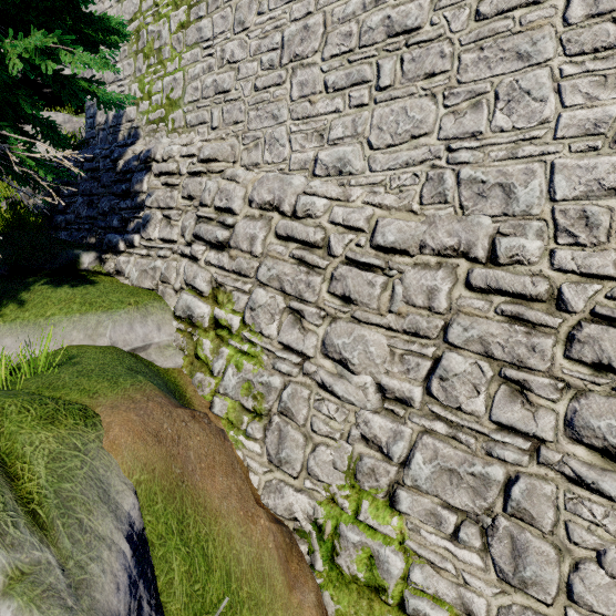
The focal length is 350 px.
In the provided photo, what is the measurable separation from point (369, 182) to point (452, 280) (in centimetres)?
178

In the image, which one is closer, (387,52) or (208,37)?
(387,52)

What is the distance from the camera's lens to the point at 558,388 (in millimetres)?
3321

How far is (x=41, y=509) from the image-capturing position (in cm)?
251

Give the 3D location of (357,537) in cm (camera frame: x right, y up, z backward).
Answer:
(57, -262, -416)

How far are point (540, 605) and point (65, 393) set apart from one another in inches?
191

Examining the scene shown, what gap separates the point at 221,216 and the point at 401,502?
4729 mm

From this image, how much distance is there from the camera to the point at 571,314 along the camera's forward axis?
10.7 feet

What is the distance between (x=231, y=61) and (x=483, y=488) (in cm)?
735

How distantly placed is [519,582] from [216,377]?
14.2ft

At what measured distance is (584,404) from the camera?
10.5 ft

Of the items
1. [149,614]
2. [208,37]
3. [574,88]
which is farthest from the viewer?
[208,37]

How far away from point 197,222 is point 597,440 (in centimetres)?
607

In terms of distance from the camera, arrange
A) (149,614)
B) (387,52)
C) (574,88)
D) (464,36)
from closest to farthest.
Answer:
(149,614) < (574,88) < (464,36) < (387,52)

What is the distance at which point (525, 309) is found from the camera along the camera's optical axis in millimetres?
3440

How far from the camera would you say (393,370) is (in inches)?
165

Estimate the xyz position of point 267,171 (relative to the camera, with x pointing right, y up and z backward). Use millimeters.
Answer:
(-663, 2279, -5803)

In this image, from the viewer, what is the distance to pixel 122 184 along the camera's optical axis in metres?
7.83

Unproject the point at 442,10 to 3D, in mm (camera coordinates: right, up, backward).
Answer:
(1544, 3409, -3863)

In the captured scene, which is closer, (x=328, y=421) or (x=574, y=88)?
(x=574, y=88)

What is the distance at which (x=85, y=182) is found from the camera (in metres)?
8.75

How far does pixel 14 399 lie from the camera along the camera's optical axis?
2.97 m
